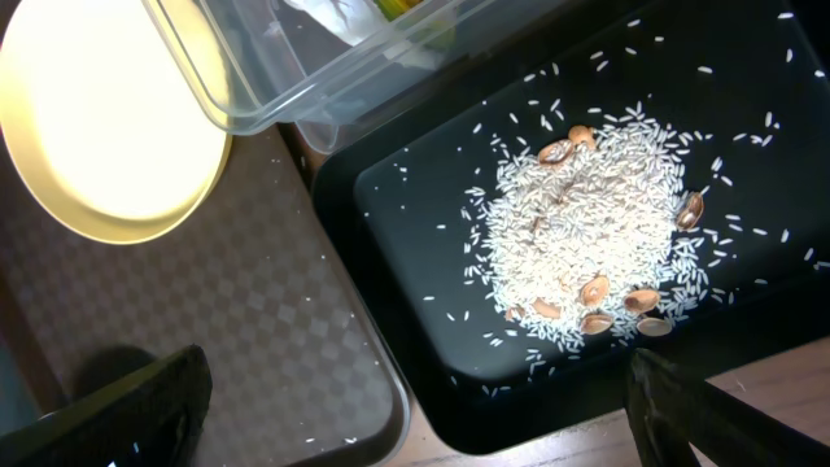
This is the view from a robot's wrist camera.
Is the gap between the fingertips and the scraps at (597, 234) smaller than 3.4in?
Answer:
no
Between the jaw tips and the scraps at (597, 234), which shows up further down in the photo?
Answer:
the jaw tips
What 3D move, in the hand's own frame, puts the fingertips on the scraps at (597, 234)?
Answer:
right by 4.1in / down by 1.1in / forward by 5.7in
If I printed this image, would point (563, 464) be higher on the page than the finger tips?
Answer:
no
